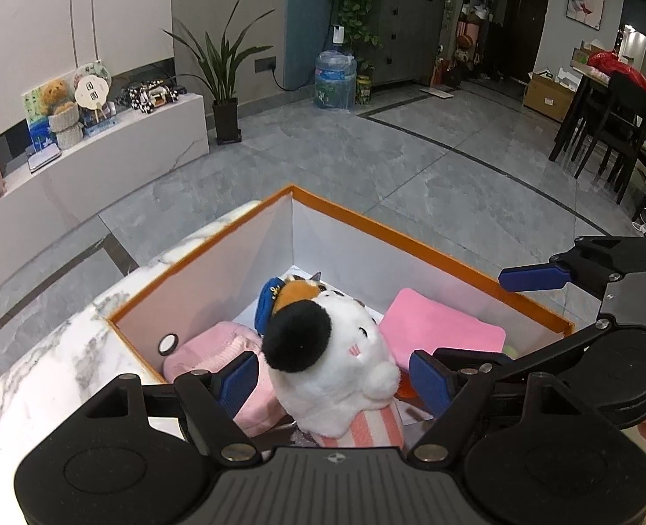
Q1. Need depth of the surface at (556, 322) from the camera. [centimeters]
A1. approx. 20.9 centimeters

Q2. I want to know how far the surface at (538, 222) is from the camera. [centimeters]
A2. approx. 124.5 centimeters

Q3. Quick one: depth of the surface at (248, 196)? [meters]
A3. approx. 1.212 meters

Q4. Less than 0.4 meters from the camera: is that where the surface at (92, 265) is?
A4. no

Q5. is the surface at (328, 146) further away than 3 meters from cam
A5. no

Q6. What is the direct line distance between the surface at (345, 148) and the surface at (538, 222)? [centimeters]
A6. approx. 99.0 centimeters

